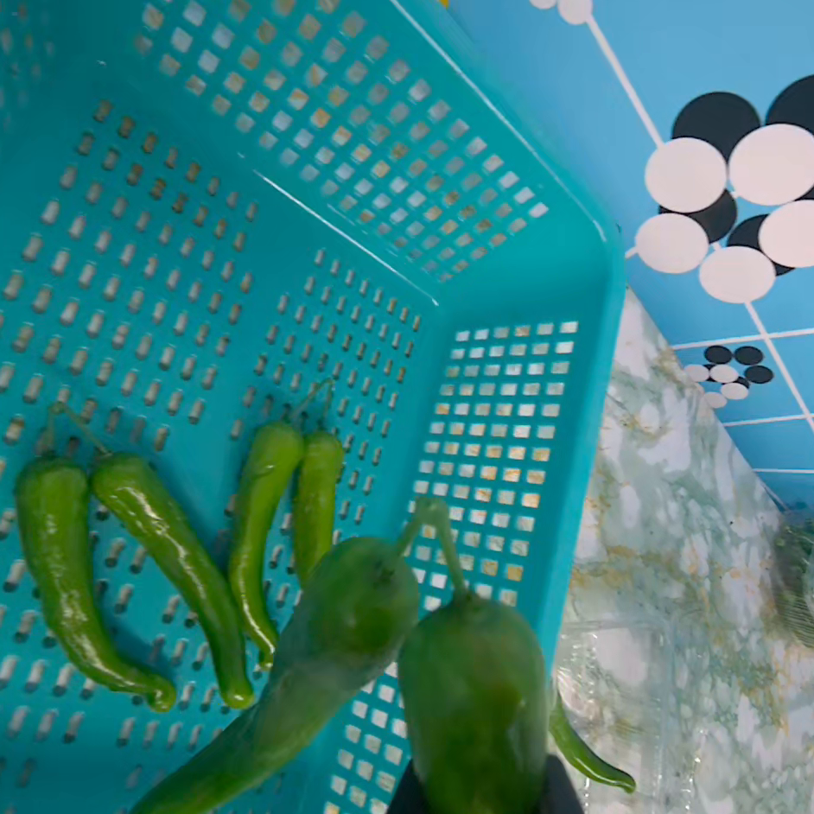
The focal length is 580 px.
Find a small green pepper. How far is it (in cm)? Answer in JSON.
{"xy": [469, 689], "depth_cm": 7.8}
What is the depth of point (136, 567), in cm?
24.7
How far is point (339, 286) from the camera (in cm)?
31.3
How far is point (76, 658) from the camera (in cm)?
22.0
